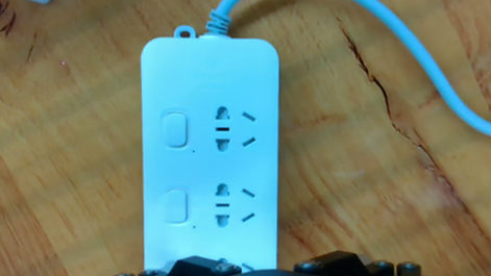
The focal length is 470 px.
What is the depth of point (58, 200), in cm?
28.7
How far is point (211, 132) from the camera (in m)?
0.255
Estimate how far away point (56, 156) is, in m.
0.284
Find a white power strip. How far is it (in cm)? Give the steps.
Position in the image: (210, 74)
Edges: (144, 149), (277, 150)
Size in the image = sqrt((277 - 144)^2 + (150 - 149)^2) = 133 px
True size: about 7.2 cm
Depth = focal length * true size / size in the image = 470 * 7.2 / 133 = 25.4 cm
